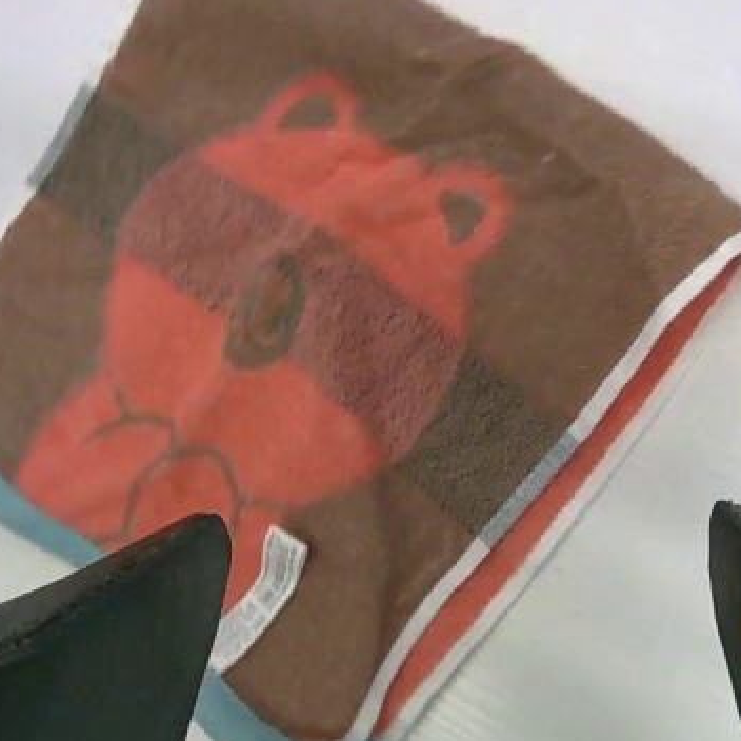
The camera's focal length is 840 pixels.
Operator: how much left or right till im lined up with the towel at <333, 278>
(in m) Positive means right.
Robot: -0.054
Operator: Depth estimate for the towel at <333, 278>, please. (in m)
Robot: 0.308
